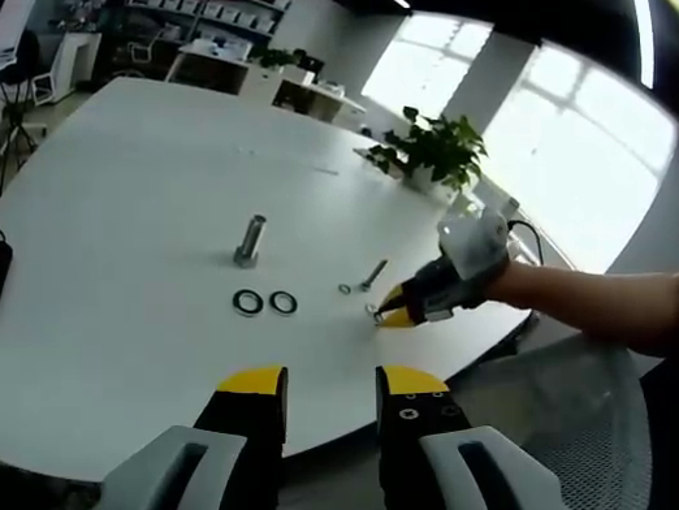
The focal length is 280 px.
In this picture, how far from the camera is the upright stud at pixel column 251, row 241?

323 mm

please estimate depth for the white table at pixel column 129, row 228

278 mm

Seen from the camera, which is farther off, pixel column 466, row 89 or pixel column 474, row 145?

pixel column 466, row 89

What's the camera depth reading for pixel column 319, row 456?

209 mm

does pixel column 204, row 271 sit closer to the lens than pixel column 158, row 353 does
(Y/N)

N

